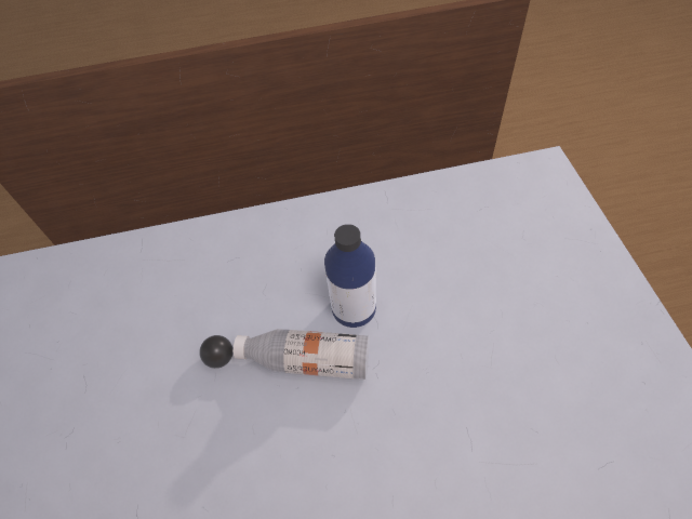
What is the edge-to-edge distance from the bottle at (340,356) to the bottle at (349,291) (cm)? 2.6 cm.
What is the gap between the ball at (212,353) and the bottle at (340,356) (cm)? 0.6 cm.
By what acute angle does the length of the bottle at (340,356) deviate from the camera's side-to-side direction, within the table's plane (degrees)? 7 deg.
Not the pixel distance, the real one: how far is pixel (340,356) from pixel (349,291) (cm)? 8.0 cm.
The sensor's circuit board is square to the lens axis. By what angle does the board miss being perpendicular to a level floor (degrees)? 55 deg.
